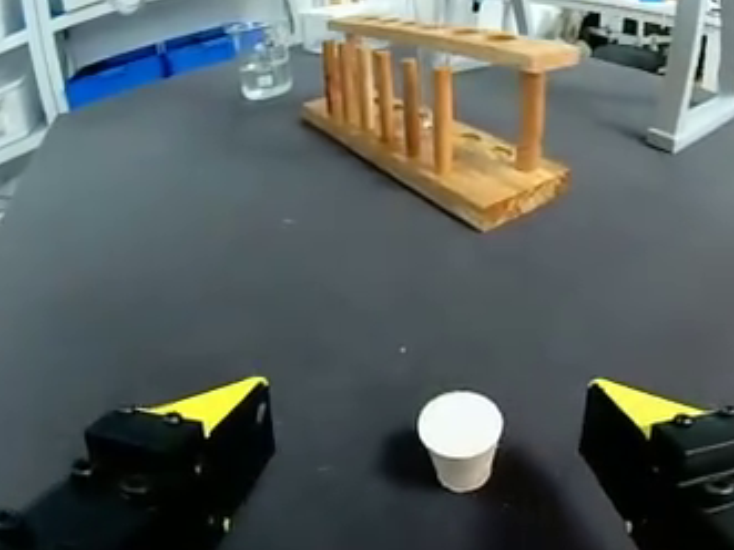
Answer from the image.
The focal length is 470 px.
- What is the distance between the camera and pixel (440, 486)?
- The z-distance from the camera to pixel (440, 486) is 12.7 cm.
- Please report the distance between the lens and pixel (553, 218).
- In camera coordinates, pixel (553, 218) has a depth of 22.8 cm.
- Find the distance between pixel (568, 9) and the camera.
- The depth of pixel (568, 9) is 275.7 cm.
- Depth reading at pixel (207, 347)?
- By my estimate, pixel (207, 347) is 18.7 cm from the camera.
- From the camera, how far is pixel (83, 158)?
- Pixel (83, 158) is at a depth of 41.5 cm.
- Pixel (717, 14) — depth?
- Seen from the camera, pixel (717, 14) lies at a depth of 121.3 cm.
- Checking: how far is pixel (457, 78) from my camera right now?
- The z-distance from the camera to pixel (457, 78) is 46.3 cm.
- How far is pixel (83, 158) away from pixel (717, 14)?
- The segment joining pixel (83, 158) and pixel (717, 14) has a length of 201.8 cm.
